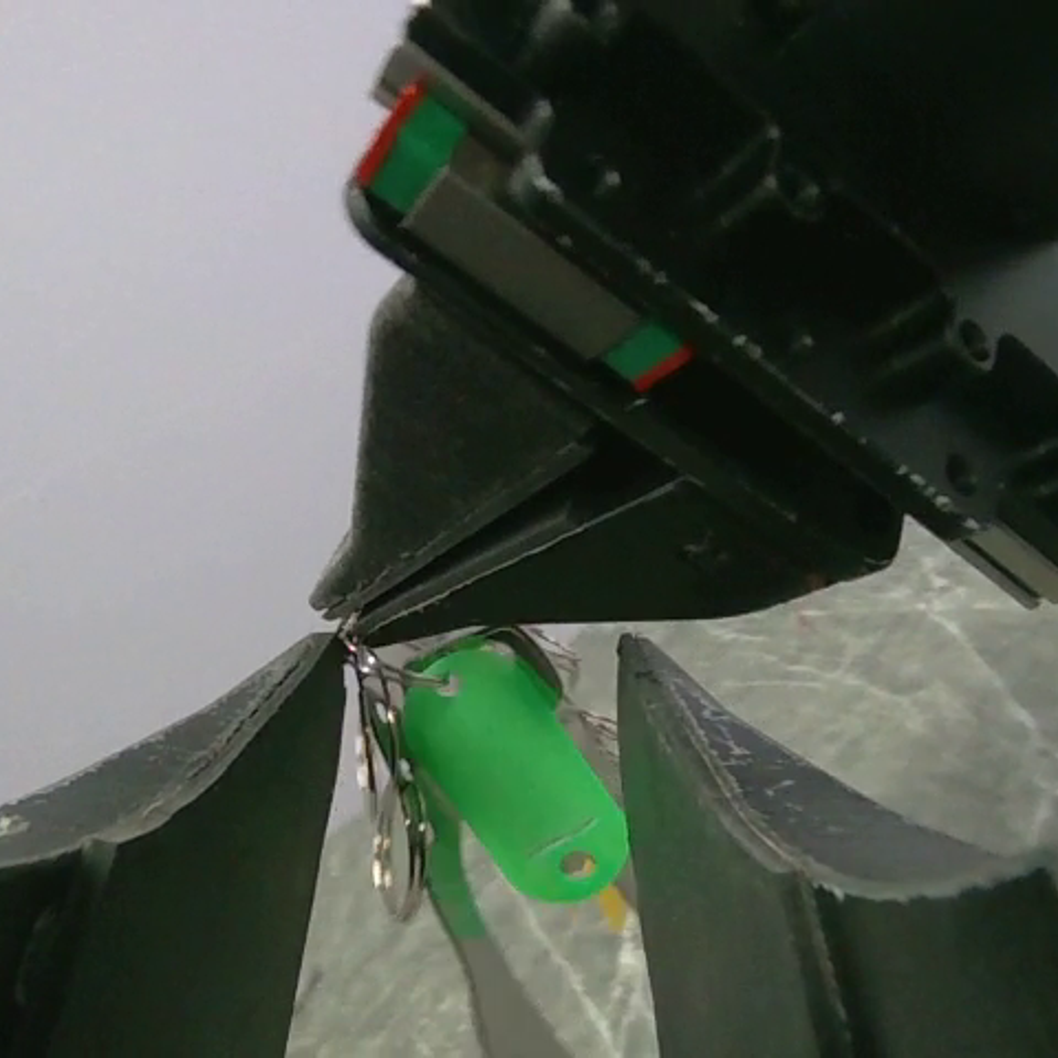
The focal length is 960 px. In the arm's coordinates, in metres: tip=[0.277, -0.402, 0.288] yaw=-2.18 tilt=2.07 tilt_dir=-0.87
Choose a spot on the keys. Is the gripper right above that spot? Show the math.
Keys: pixel (391, 794)
Where the gripper would land: (488, 665)
Offset right in the image ≈ -0.021 m
Offset up in the image ≈ -0.008 m
Image right, in the arm's axes = (cos(yaw), sin(yaw)) = (cos(-2.18), sin(-2.18)) = (-0.572, -0.820)
Image up, in the arm's axes = (-sin(yaw), cos(yaw)) = (0.820, -0.572)
Move = offset right × image right + offset up × image up = -0.021 × (-0.572, -0.820) + (-0.008) × (0.820, -0.572) = (0.005, 0.022) m
Target = tip + move = (0.277, -0.402) + (0.005, 0.022) = (0.282, -0.380) m
Length of the move = √(0.005² + 0.022²) = 0.023 m
Lined up (within 0.02 m)? 0.023 ≥ 0.02, so no
